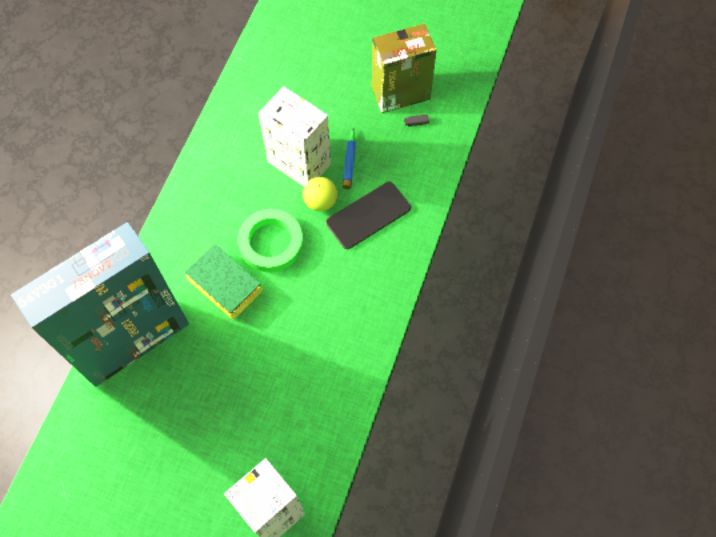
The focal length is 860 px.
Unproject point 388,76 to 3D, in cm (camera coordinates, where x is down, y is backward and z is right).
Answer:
(-34.6, -155.2, 5.5)

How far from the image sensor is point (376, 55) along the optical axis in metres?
1.546

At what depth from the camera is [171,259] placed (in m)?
1.539

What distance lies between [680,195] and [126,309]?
165.2 cm

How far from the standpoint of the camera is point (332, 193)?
1536 mm

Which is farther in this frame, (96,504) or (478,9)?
(478,9)

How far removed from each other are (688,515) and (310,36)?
55.10 inches

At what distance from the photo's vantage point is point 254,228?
154.8cm

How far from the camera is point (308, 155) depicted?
149.5 cm

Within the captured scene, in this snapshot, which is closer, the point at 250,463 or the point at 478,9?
the point at 250,463

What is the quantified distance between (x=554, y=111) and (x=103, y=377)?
1563 millimetres

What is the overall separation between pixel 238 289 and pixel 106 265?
1.025ft

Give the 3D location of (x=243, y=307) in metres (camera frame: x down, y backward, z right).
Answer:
(0.066, -1.490, -0.197)

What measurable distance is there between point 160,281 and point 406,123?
0.591 metres

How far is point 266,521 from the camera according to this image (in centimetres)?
117.2

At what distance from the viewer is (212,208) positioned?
5.178 ft

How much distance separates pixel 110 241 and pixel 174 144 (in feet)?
4.154

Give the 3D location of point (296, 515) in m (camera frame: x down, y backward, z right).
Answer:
(0.373, -1.309, -0.093)

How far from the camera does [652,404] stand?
2135 mm

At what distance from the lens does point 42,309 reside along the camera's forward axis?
1179 millimetres
